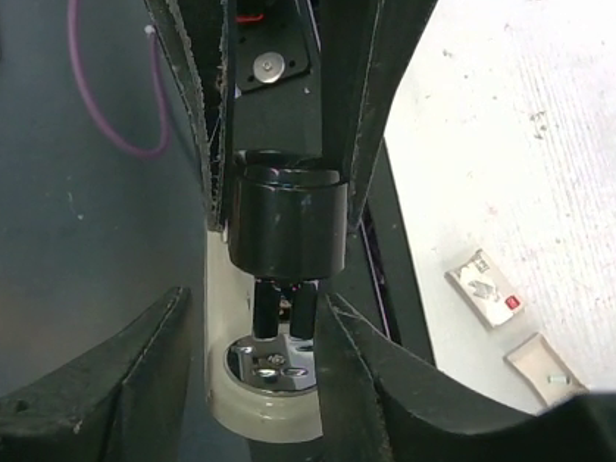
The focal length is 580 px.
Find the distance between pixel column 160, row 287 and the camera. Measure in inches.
About 20.8 in

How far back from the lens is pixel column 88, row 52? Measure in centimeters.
About 58.9 cm

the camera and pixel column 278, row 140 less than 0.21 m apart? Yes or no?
No

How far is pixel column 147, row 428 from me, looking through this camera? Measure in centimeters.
About 8.8 cm

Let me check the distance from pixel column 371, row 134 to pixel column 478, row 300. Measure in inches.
About 12.8 in

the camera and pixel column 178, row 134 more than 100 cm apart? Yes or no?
No

